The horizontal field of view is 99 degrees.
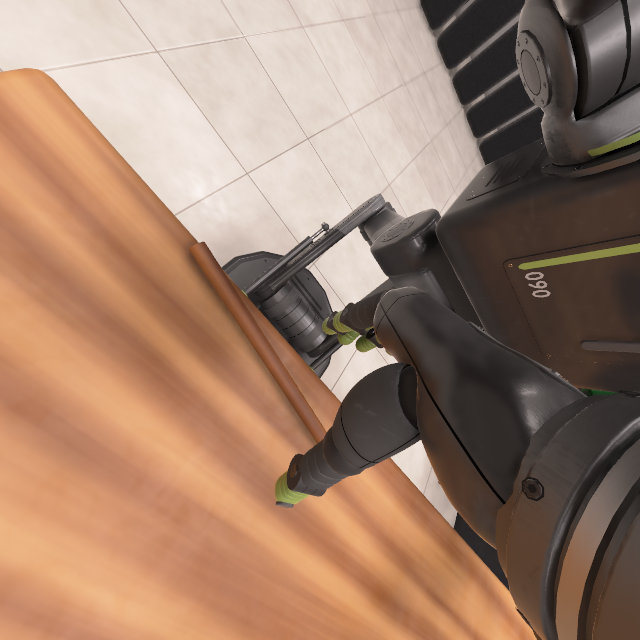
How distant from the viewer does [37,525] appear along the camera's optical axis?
17.3 centimetres

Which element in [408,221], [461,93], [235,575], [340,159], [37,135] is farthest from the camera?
[461,93]

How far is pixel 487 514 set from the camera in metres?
0.063

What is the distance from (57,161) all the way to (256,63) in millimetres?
1590

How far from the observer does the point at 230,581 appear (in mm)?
237

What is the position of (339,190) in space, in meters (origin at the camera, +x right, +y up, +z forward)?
(0.113, 0.750, 1.573)

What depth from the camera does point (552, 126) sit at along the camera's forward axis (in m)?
0.220

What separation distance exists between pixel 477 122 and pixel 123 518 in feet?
13.573

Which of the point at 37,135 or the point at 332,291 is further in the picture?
the point at 332,291

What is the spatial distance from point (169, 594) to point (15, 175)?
1.071 feet

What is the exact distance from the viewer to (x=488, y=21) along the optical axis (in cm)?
251.5

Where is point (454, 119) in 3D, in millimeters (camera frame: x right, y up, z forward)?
(1419, 2116, 2866)

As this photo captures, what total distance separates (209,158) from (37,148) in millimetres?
1079

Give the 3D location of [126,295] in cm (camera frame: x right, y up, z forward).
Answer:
(-15.5, 2.0, 21.8)

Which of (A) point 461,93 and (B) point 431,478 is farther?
(A) point 461,93

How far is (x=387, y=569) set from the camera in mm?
355

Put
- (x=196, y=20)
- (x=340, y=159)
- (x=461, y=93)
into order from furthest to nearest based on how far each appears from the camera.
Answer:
(x=461, y=93), (x=340, y=159), (x=196, y=20)

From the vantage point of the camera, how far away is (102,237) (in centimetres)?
21.3

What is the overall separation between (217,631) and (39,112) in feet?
1.412

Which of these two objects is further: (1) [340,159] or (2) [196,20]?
(1) [340,159]

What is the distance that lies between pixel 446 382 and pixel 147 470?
23.8cm

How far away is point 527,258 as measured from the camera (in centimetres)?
28.0

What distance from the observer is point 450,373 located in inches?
3.12
